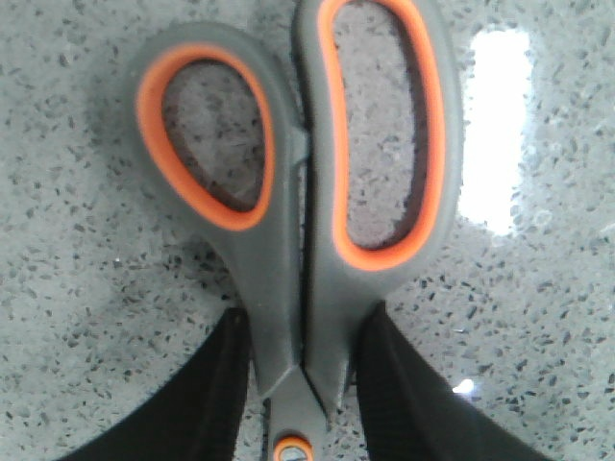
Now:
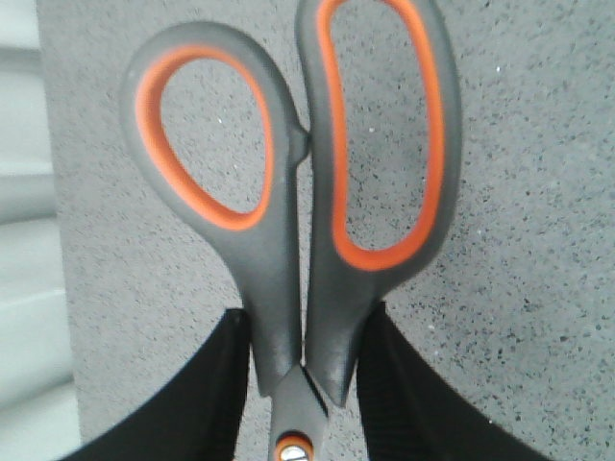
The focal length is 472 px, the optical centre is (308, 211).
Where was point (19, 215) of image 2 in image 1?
out of view
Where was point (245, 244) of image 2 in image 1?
moved
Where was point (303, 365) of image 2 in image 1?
moved
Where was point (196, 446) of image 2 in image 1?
on the gripper
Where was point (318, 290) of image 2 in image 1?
moved
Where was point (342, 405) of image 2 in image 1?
moved
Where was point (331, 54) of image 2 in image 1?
moved
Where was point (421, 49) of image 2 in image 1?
moved
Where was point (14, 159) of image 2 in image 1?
out of view
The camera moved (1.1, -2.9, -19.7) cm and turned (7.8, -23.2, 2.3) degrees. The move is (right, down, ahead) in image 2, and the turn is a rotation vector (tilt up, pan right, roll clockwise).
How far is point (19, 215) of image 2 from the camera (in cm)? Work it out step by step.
In image 1: out of view, so can't triangulate
Depth by eye ≈ 42.8 cm
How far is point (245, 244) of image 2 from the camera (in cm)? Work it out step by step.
In image 1: it moved, so can't triangulate
Depth by eye ≈ 10.5 cm
